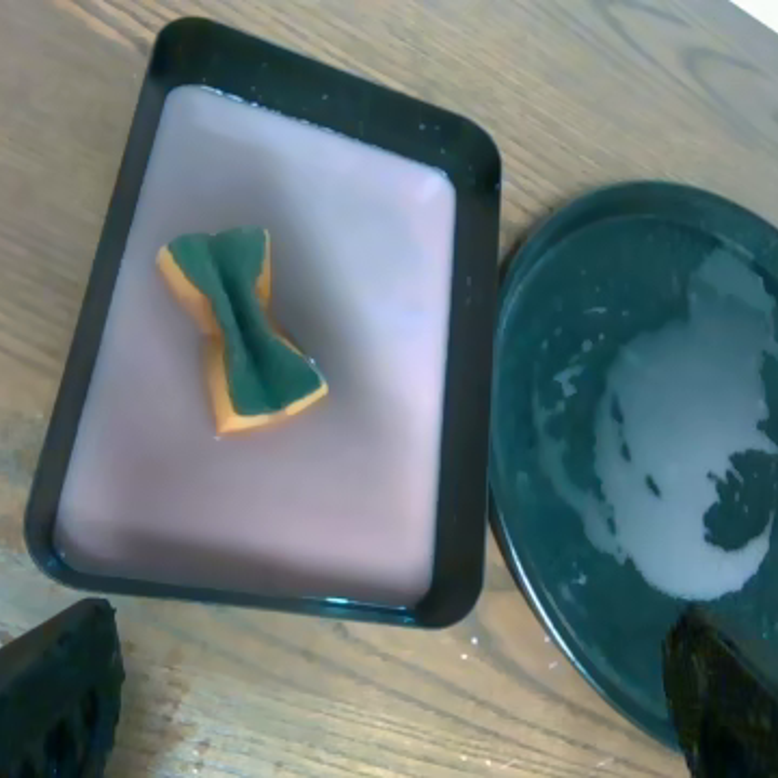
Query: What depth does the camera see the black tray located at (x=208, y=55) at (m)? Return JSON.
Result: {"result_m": 0.352}
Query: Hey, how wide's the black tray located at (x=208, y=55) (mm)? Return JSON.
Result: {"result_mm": 193}
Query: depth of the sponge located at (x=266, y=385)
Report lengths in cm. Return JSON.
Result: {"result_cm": 30.7}
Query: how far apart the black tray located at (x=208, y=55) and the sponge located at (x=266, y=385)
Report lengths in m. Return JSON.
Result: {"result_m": 0.177}
